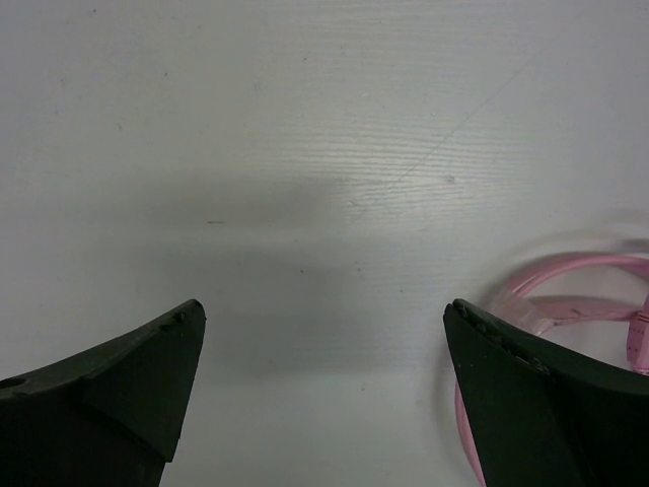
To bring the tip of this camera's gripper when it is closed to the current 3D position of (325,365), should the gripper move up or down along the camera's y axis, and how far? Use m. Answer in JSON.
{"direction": "down", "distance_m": 0.053}

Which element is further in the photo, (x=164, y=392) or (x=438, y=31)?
(x=438, y=31)

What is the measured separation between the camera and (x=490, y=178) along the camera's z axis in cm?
24.5

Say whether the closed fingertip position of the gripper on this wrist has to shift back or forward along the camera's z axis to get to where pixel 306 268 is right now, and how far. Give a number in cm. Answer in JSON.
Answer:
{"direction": "forward", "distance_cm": 10.1}

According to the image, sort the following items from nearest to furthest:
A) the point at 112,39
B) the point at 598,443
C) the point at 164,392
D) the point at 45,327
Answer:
the point at 598,443 < the point at 164,392 < the point at 112,39 < the point at 45,327

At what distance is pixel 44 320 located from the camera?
250mm

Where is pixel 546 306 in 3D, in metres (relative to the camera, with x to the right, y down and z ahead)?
(0.136, 0.037, 0.250)

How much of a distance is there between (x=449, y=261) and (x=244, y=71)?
170mm

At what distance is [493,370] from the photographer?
106mm

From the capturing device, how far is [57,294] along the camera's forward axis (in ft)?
0.814

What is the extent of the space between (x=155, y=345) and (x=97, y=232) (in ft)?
0.570

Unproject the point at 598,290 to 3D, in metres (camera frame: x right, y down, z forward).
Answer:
(0.172, 0.027, 0.253)

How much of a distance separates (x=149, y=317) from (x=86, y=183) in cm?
9.1

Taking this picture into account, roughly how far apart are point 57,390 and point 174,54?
0.718 ft

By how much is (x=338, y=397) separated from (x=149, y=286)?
0.463ft

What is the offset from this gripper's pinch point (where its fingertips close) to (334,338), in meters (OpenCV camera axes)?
(0.004, 0.035, 0.108)

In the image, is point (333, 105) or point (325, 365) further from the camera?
point (325, 365)

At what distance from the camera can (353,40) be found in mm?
232

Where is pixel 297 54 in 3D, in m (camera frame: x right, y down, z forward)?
(-0.020, -0.115, 0.233)

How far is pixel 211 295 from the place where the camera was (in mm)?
250

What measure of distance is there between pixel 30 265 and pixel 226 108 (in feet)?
0.517

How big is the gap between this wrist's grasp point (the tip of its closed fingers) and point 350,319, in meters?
0.109

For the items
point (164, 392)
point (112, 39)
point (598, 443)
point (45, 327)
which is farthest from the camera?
point (45, 327)

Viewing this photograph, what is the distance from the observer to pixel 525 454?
0.294 ft

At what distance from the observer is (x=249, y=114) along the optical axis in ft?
0.776

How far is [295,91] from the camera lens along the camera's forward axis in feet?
0.772
